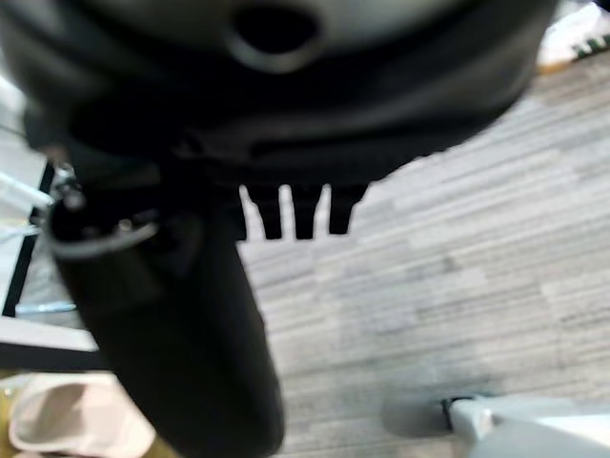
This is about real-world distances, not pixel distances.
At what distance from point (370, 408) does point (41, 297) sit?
3.617 feet

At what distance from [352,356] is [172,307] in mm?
541

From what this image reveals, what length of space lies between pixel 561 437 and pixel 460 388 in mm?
342

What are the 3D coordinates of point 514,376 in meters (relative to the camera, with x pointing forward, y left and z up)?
(0.451, -0.334, -0.218)

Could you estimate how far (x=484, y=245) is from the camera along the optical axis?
0.528m

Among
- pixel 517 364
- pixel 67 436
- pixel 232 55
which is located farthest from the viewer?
pixel 517 364

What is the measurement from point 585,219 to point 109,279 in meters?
0.673

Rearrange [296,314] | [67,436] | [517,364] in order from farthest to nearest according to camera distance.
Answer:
[296,314], [517,364], [67,436]

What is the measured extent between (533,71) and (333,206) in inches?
2.82

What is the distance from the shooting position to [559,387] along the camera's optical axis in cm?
43.0

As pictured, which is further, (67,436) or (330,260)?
(330,260)

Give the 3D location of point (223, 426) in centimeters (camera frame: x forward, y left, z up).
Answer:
(8.2, 2.3, -5.3)

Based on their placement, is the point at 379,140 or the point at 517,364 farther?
the point at 517,364

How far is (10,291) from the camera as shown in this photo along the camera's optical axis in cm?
89.3

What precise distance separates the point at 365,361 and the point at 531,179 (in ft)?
1.518

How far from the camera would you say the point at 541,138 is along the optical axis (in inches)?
21.76

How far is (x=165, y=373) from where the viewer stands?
0.071m

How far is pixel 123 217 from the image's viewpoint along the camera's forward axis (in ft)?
0.198

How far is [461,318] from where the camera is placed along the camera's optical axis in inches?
19.76

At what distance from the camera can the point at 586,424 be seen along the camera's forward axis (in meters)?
0.171

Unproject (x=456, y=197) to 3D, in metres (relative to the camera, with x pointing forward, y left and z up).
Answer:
(0.579, -0.308, 0.083)

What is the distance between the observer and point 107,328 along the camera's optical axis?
6.3cm
